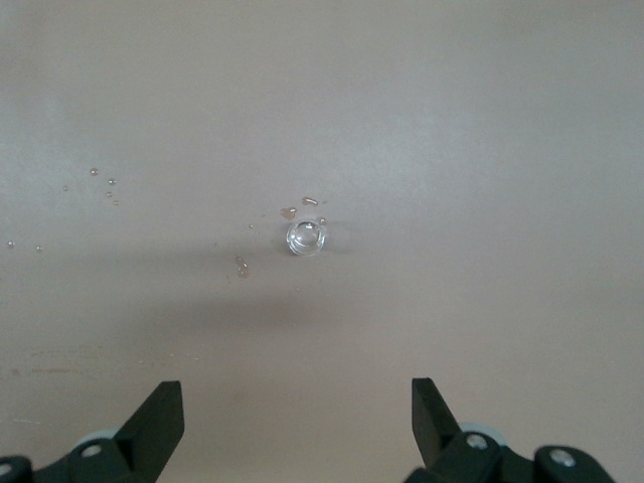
the spot at pixel <514, 111> depth value ... 22 inches
viewer distance to the spot at pixel <27, 18> ... 21 inches
measured distance the spot at pixel <22, 424> to the spot at pixel <471, 332> ... 28 inches
the spot at pixel <475, 341> observed depth ... 24 inches
the spot at pixel <219, 363> to the spot at pixel <27, 18> straight line ... 22 inches
lens-to-spot at pixel <219, 363> distance ... 24 inches
